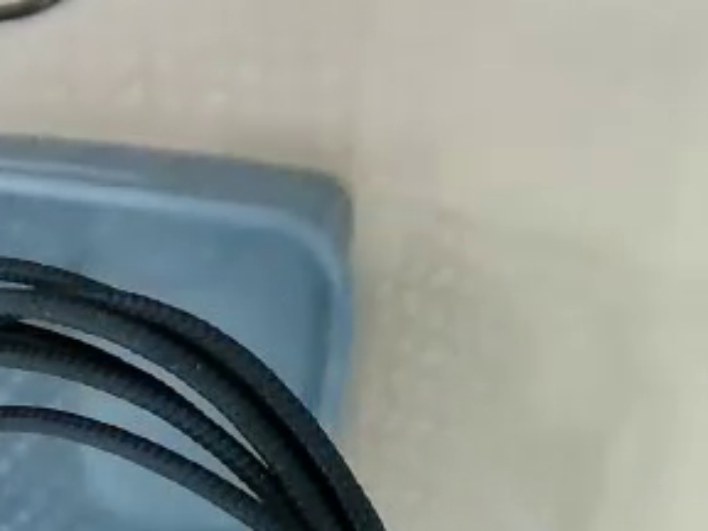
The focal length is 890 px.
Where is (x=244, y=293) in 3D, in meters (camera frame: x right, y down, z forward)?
(-0.045, 0.011, 0.367)

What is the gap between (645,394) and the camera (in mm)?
368

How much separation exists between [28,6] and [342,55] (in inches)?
5.16

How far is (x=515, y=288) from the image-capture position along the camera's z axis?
0.36m

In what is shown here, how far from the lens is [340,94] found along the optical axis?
1.134ft

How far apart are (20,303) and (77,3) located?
248mm

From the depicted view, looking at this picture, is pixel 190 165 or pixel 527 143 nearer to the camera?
pixel 190 165

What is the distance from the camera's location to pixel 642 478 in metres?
0.38

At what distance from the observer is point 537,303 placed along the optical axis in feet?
1.19

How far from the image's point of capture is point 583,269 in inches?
14.04

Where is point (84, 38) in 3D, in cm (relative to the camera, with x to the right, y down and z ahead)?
(-10.9, -9.5, 34.6)

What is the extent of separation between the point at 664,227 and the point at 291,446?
257 mm

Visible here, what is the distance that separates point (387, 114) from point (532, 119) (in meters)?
0.06

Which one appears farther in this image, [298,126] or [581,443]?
[581,443]

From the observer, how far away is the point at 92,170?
0.27 m

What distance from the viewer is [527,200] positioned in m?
0.35

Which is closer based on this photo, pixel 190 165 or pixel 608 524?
pixel 190 165

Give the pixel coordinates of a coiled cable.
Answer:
[102,387]
